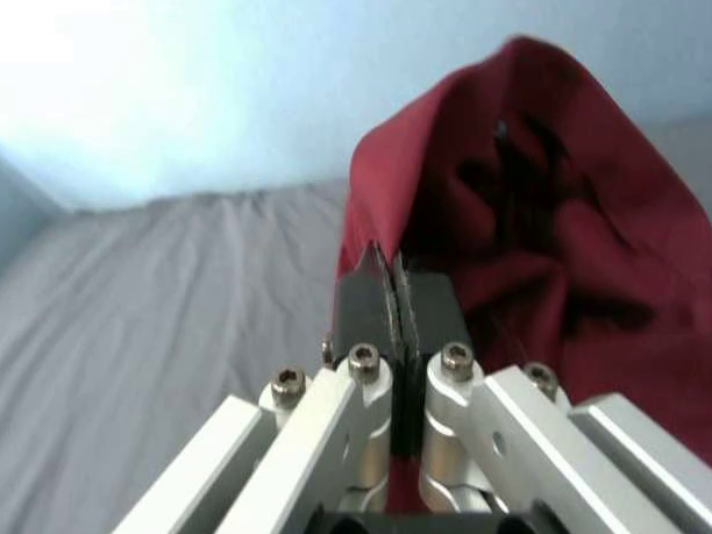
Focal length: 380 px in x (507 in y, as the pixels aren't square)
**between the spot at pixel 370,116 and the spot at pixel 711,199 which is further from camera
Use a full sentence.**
Depth comparison of the spot at pixel 370,116 and the spot at pixel 711,199: the farther is the spot at pixel 370,116.

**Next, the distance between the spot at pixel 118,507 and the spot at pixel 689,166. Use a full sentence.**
The segment joining the spot at pixel 118,507 and the spot at pixel 689,166 has a length of 61.1 cm.

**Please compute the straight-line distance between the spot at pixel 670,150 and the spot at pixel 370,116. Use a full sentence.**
A string stretched from the spot at pixel 670,150 to the spot at pixel 370,116 would measure 35.2 cm.

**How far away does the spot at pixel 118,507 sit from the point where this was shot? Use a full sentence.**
The spot at pixel 118,507 has a depth from the camera of 36.4 cm.

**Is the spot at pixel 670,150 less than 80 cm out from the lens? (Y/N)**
Y

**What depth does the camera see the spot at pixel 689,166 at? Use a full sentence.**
The photo places the spot at pixel 689,166 at a depth of 36.6 cm.

